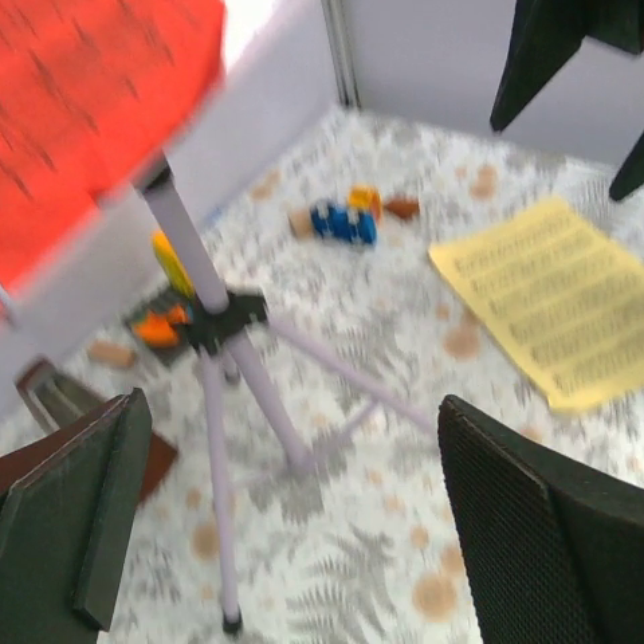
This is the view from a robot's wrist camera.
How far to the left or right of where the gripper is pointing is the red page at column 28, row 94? Maybe 0.089 meters left.
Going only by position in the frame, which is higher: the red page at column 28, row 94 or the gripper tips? The red page at column 28, row 94 is higher in the frame.
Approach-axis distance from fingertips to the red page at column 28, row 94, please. 0.102 meters more.
